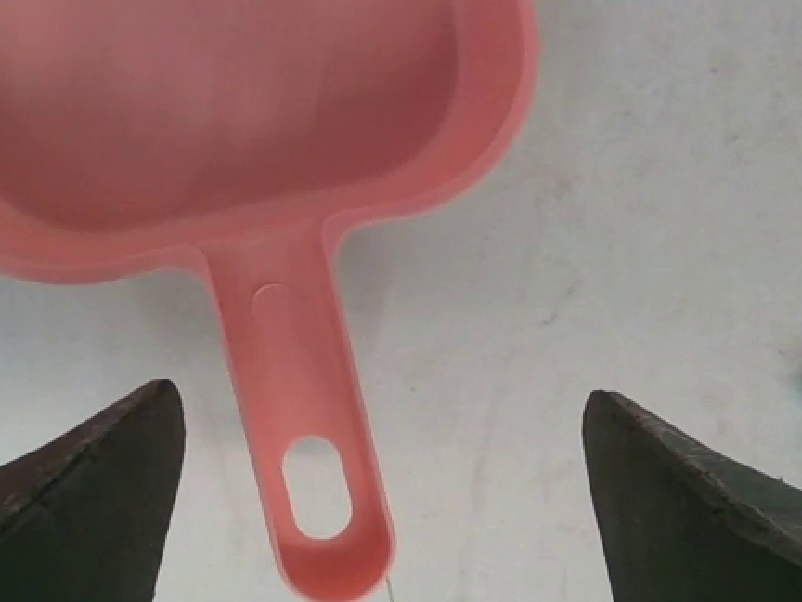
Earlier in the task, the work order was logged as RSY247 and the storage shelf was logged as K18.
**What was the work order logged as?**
It was RSY247.

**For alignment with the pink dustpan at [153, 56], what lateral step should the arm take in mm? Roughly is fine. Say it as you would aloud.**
left: fifty-two millimetres

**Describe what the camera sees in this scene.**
A pinkish-red plastic item with a wide, shallow body and a handle with an oval hole lies on a pale, scuffed surface. Two dark gripper fingers reach in from the lower left and lower right, on either side of the handle. A small bit of something greenish shows at the right edge.

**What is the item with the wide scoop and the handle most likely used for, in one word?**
Cleaning

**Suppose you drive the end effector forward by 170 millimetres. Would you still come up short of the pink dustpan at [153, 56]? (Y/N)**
N

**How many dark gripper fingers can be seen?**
There are two dark gripper fingers in view.

